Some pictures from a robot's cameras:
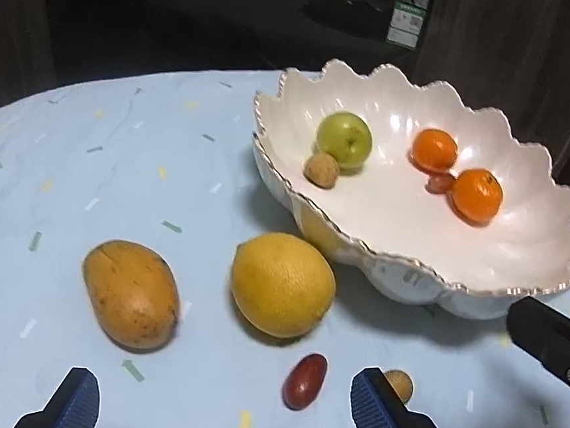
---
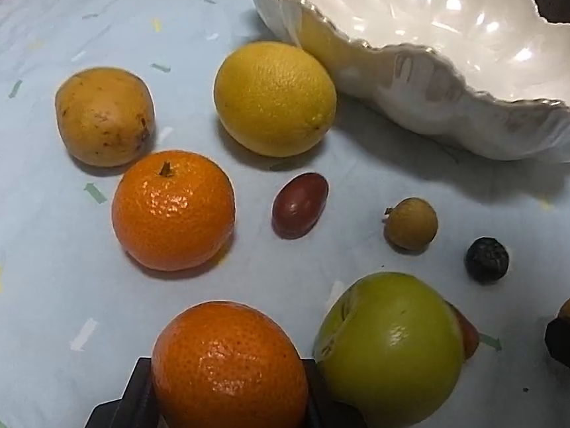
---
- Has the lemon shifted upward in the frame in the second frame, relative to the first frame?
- Yes.
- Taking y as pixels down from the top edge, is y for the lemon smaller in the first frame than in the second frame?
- No.
